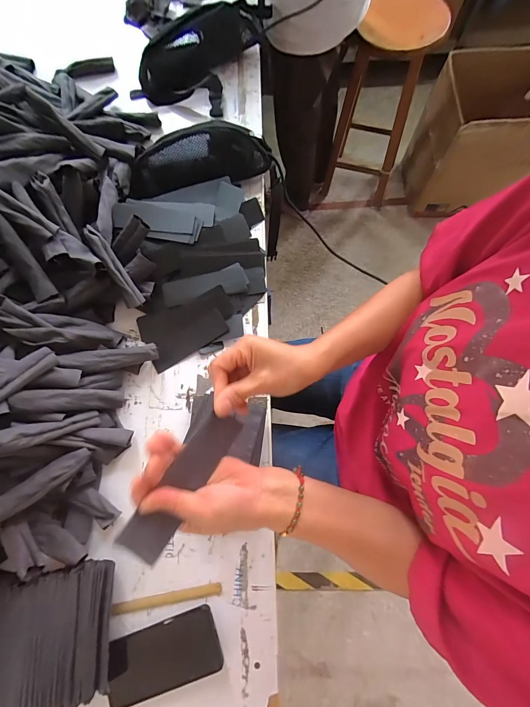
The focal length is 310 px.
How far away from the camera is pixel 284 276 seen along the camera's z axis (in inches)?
57.59

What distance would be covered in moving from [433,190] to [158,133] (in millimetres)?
1136

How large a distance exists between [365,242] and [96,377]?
1353 millimetres

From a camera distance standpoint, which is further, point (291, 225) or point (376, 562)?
point (291, 225)

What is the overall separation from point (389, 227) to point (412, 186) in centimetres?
21.6

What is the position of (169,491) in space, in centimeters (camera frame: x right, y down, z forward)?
(-8.8, 12.7, 28.3)

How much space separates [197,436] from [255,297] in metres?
0.330

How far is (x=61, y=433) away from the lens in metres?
0.456

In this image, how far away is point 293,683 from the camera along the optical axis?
3.341 ft

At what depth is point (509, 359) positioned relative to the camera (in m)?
0.232

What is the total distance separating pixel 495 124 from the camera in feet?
3.522

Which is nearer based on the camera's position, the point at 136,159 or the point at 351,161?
the point at 136,159

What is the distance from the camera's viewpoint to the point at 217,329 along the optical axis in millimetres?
564

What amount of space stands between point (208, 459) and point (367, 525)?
0.183 m

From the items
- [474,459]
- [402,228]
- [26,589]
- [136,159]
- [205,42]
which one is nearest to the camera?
[474,459]

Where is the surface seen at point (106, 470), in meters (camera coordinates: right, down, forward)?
(-0.262, 0.193, 0.509)

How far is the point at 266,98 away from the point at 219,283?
1607 mm

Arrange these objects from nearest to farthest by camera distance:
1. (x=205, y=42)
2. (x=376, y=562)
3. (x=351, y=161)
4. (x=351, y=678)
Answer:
(x=376, y=562) → (x=205, y=42) → (x=351, y=678) → (x=351, y=161)

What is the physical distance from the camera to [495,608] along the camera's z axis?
0.772 ft

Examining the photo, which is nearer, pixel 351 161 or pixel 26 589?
pixel 26 589

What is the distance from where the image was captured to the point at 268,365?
321mm

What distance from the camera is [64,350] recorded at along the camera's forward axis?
1.639ft

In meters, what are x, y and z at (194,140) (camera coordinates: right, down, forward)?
(-0.133, -0.397, 0.589)
